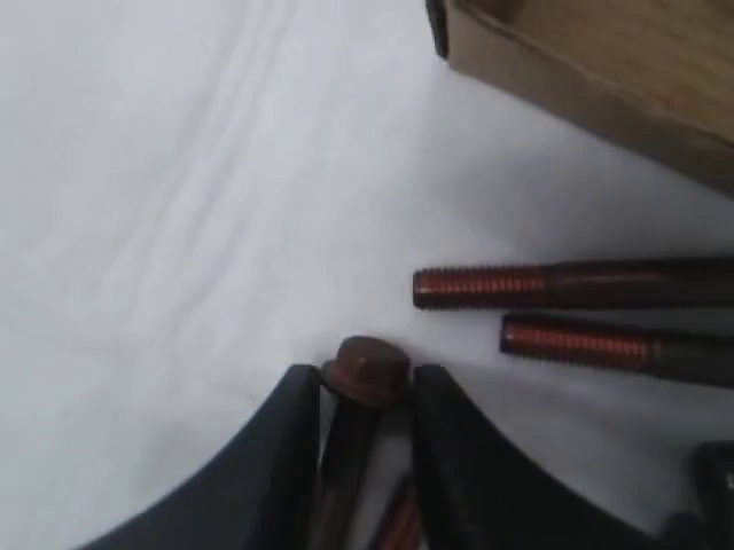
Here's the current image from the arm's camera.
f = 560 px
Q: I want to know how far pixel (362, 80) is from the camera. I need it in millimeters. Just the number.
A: 130
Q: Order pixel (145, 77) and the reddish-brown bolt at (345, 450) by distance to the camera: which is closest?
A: reddish-brown bolt at (345, 450)
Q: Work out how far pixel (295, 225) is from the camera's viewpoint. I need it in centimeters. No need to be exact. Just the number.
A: 13
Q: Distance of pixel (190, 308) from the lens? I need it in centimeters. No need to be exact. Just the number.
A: 14
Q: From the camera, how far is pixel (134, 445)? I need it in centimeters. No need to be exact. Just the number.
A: 14
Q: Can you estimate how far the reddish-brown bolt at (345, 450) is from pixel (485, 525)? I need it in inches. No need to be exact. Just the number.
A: 2
